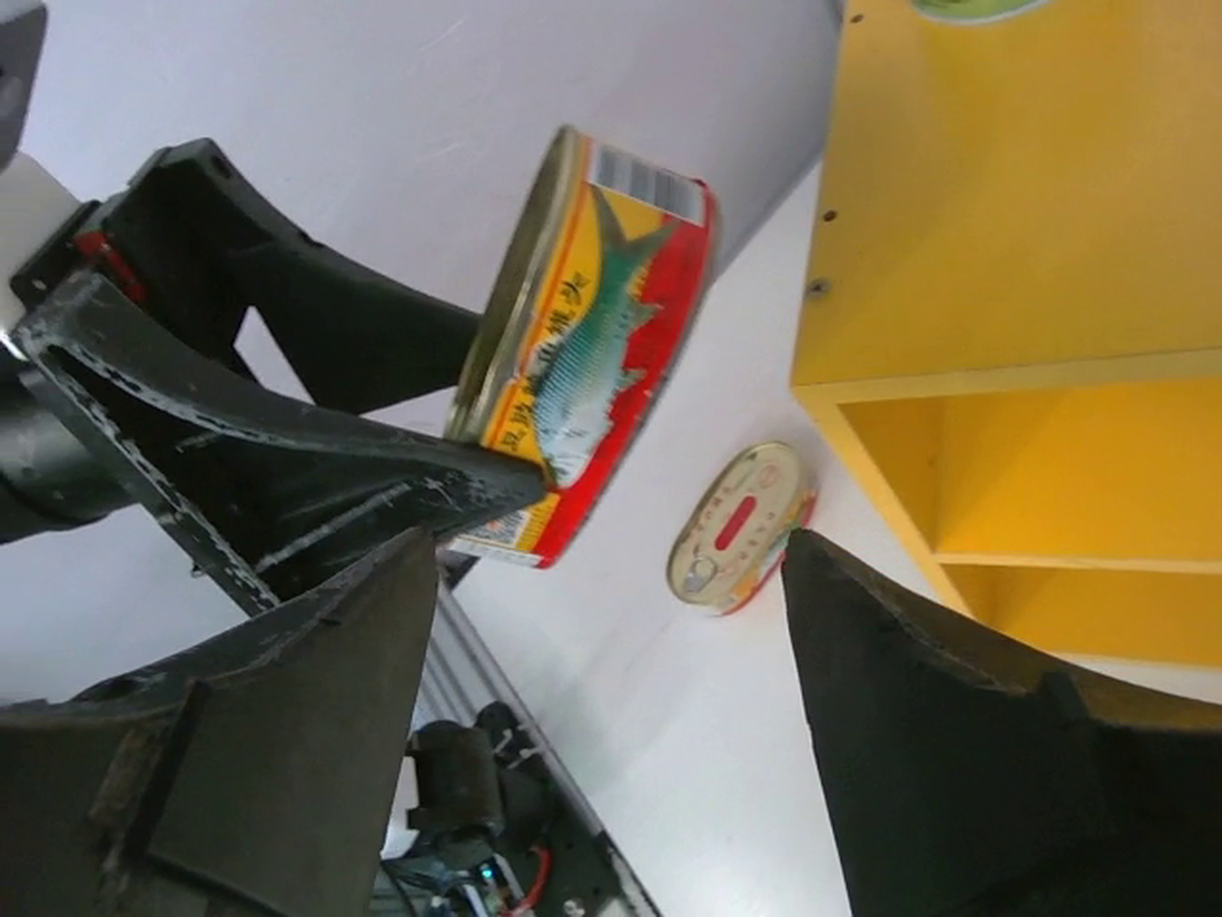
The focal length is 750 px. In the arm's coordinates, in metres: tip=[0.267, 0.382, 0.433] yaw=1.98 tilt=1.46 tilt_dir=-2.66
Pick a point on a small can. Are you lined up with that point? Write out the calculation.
Small can: at (600, 285)
Spot straight below the gripper: (765, 642)
Gap right in the picture ≈ -0.001 m
Gap up in the picture ≈ 0.068 m
Picture right, in the arm's axes = (cos(yaw), sin(yaw)) = (cos(1.98), sin(1.98)) = (-0.398, 0.917)
Picture up, in the arm's axes = (-sin(yaw), cos(yaw)) = (-0.917, -0.398)
Move = gap right × picture right + gap up × picture up = -0.001 × (-0.398, 0.917) + 0.068 × (-0.917, -0.398) = (-0.062, -0.028) m
Goal = tip + move = (0.267, 0.382) + (-0.062, -0.028) = (0.205, 0.354) m
Distance to move = √((-0.062)² + (-0.028)²) = 0.068 m
Lined up (within 0.02 m)? 0.068 ≥ 0.02, so no
